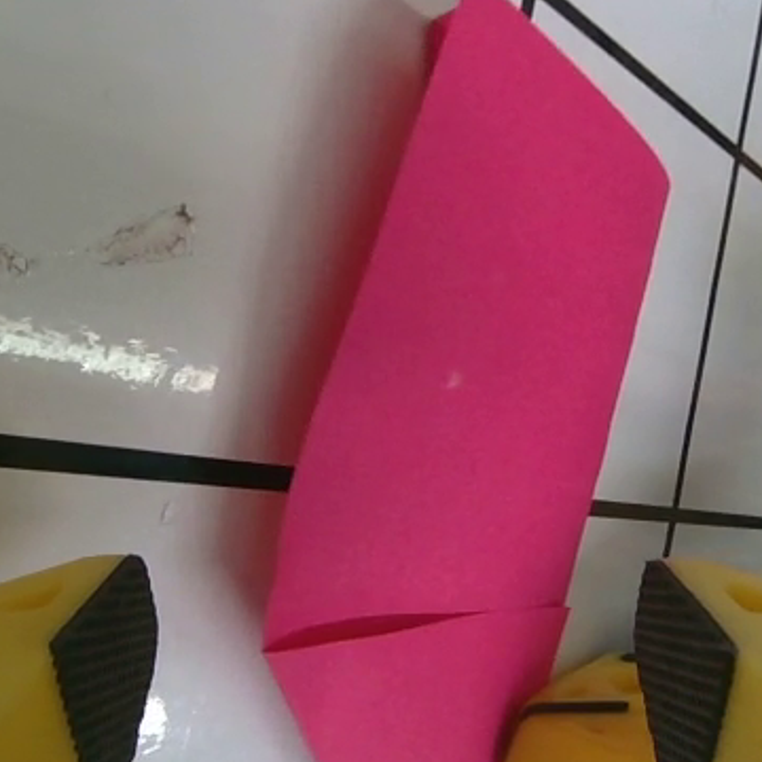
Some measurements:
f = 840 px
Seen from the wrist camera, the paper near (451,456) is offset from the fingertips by 1 centimeter to the right.
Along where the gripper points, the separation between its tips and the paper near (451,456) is 5 centimeters.
